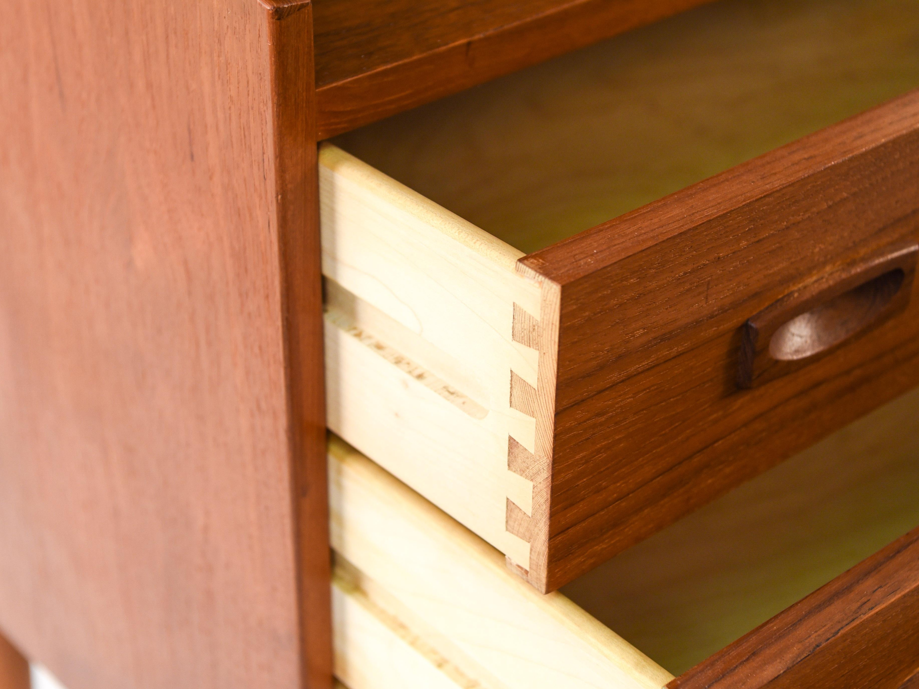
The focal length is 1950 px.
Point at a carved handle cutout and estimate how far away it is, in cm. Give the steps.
Position in the image: (827, 314)
Edges: (738, 368), (917, 260)
Size in pixels = √((917 - 738)² + (368 - 260)²) = 209 px
Physical size ≈ 8.5 cm
Distance = focal length · physical size / size in pixels = 1950 · 8.5 / 209 = 79.3 cm
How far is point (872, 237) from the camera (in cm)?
77.7
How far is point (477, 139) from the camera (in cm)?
97.5
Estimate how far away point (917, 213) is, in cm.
79.0
